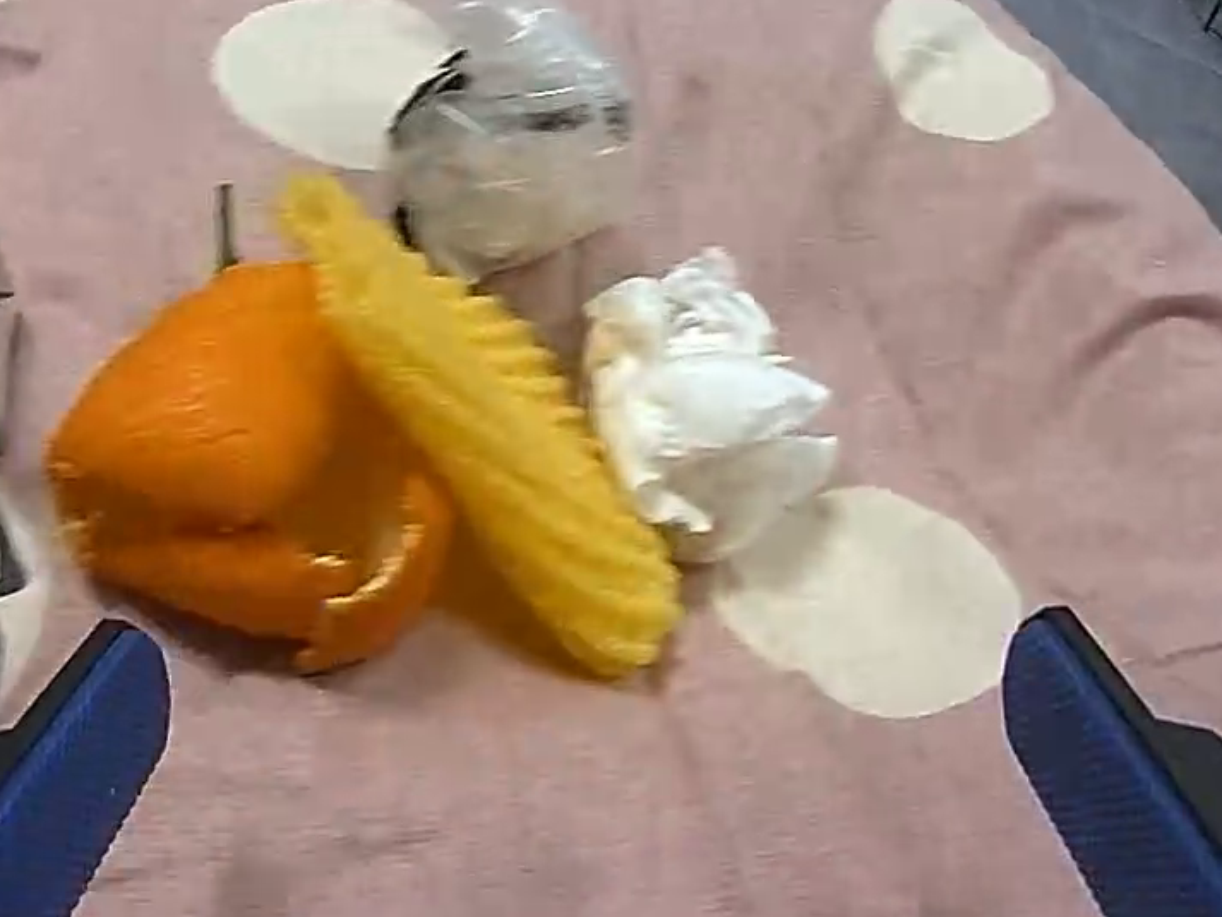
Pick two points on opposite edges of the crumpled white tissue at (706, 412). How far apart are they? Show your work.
Physical span ~ 6.1 cm
Endpoints: (614, 287), (782, 516)
Span in the image = sqrt((782 - 614)**2 + (516 - 287)**2) = 284 px
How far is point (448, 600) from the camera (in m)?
0.184
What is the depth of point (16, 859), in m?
0.073
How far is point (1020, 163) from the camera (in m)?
0.294
